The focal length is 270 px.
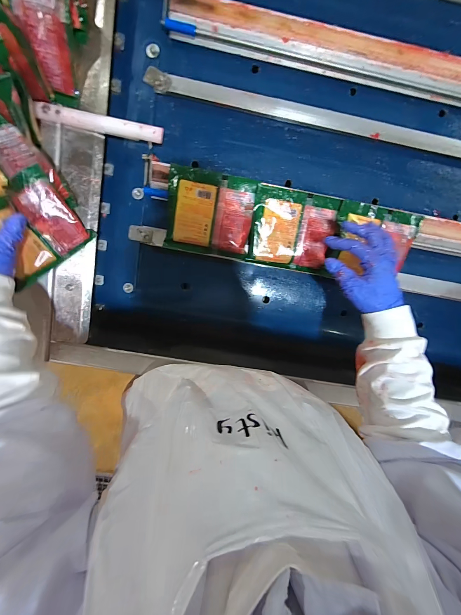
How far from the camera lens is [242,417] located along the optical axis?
0.248 meters

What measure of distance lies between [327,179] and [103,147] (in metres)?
0.377

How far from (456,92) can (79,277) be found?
2.285 feet

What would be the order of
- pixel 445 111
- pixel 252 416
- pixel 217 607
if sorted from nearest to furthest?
pixel 217 607 < pixel 252 416 < pixel 445 111

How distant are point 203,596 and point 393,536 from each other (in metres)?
0.138

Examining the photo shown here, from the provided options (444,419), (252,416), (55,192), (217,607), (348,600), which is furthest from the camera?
(55,192)

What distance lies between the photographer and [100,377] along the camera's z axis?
1.246 metres

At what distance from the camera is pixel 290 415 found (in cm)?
28.8

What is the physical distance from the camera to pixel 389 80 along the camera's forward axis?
437 millimetres

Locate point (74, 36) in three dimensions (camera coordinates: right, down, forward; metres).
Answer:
(-0.220, -0.381, 0.380)

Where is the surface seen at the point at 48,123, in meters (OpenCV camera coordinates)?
(-0.277, -0.280, 0.412)

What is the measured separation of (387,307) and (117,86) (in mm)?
533

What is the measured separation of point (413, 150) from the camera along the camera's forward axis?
46.8 centimetres

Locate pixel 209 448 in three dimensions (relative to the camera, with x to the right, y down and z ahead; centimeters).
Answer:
(-1.6, 10.5, 20.2)

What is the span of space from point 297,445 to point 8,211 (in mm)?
456

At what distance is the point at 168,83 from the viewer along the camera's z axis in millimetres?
432

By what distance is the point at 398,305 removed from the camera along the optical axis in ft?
1.199

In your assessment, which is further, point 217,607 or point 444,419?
point 444,419

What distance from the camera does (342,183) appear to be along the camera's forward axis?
47.8 centimetres

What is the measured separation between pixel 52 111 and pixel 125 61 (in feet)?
0.478

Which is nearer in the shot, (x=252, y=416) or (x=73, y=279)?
(x=252, y=416)

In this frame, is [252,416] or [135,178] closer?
[252,416]

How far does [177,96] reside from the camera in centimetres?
43.8
